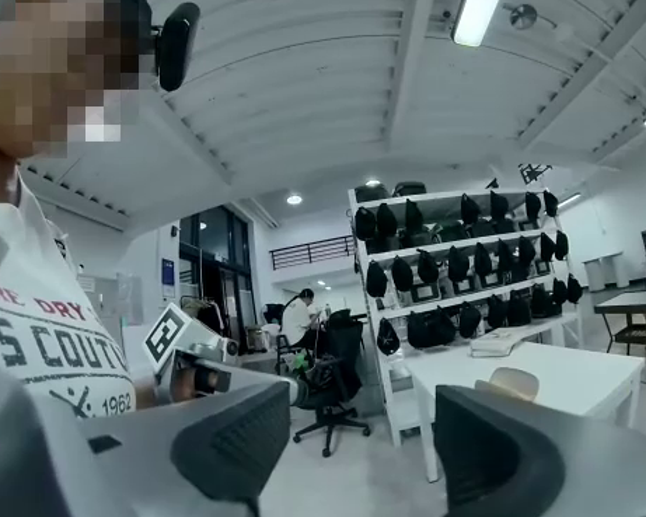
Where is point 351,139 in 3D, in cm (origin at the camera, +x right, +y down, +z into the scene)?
(27.1, -130.9, 217.4)

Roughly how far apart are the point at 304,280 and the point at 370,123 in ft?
17.417

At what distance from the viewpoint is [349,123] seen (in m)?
1.960

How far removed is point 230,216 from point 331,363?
6.032 metres

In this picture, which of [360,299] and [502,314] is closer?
[502,314]

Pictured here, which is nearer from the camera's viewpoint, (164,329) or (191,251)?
(164,329)

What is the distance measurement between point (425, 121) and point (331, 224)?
4941 mm

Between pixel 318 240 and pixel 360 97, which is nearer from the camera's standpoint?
pixel 360 97

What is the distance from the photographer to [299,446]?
1.386 meters

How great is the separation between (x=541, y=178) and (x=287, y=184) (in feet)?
18.105

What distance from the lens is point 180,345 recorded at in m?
0.218

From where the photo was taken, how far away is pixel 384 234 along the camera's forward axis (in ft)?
4.961

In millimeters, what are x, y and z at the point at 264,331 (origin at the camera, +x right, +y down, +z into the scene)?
(-779, 926, 2647)

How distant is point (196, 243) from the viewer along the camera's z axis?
4648mm

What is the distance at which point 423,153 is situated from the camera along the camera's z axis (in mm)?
2148

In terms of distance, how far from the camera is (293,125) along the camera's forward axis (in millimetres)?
1913

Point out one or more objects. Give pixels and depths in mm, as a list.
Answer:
- case (514, 383): 369 mm

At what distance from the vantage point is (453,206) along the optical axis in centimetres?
165.5
